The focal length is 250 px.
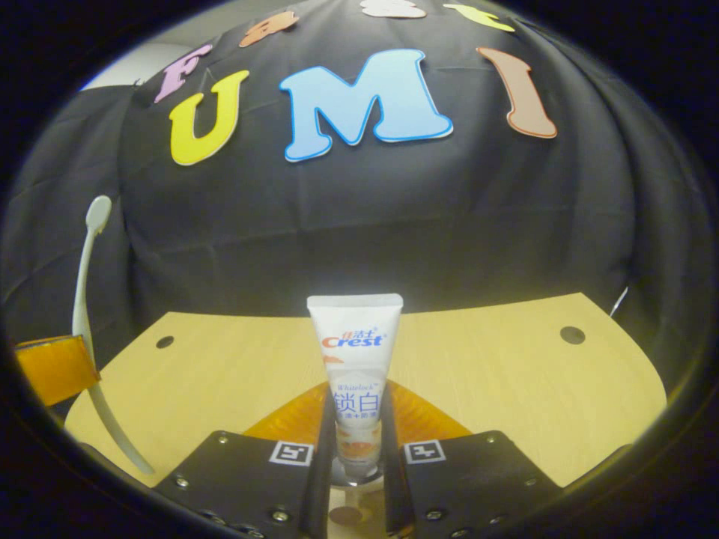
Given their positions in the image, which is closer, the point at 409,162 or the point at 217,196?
the point at 409,162

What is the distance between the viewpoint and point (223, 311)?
24.06 inches

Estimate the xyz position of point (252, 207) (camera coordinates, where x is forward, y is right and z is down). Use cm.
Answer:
(49.2, -24.2, -16.0)

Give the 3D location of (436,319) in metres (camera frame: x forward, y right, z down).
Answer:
(0.421, 0.142, 0.103)

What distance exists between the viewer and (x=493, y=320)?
38.3 cm

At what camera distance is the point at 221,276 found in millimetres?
572

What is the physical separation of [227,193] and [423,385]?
59.2 centimetres

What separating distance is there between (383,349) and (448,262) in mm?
396

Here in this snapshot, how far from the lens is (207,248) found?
0.551 m

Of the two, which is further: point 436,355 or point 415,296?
point 415,296

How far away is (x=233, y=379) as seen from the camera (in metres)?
0.301

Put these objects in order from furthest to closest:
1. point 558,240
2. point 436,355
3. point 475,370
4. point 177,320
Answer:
point 177,320 → point 558,240 → point 436,355 → point 475,370

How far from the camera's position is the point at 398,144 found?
0.395 metres

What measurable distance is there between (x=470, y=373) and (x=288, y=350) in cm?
28.7

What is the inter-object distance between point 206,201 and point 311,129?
0.334 meters

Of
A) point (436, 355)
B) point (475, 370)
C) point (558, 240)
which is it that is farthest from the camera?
point (558, 240)

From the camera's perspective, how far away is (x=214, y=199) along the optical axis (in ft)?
1.642

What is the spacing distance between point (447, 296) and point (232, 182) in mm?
568

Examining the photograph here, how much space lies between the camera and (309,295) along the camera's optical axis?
21.17 inches

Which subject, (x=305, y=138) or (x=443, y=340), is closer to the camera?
(x=443, y=340)

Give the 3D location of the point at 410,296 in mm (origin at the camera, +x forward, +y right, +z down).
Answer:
(497, 108, 63)

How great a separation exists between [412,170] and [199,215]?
1.752 feet

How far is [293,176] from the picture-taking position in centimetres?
45.2
